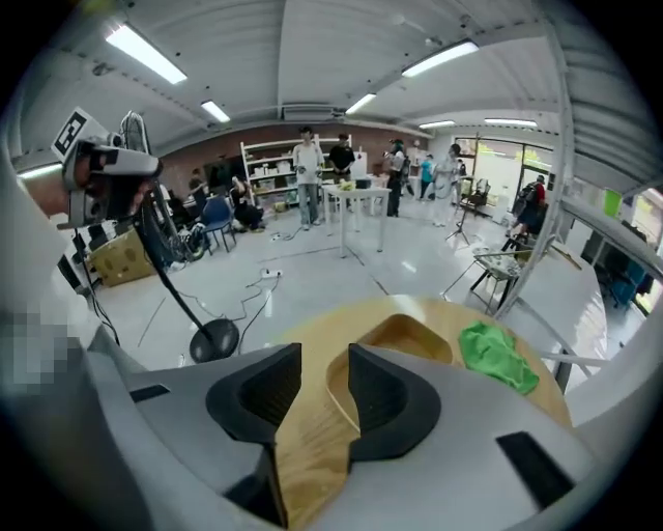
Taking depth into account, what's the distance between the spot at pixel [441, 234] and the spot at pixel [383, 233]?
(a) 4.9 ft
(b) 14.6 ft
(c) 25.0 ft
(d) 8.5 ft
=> a
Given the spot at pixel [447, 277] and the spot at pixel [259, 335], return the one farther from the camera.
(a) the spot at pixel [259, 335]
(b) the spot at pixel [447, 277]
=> b
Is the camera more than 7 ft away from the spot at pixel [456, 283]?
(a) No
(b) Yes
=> a
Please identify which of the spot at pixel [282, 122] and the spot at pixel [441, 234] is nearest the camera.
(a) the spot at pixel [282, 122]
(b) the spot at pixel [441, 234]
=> b
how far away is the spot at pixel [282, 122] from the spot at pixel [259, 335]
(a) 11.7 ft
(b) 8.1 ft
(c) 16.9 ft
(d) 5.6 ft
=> c
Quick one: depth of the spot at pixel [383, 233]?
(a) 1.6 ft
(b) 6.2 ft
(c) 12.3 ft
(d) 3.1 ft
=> b
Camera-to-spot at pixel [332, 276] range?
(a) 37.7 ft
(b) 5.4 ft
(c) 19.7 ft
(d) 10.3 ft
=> b
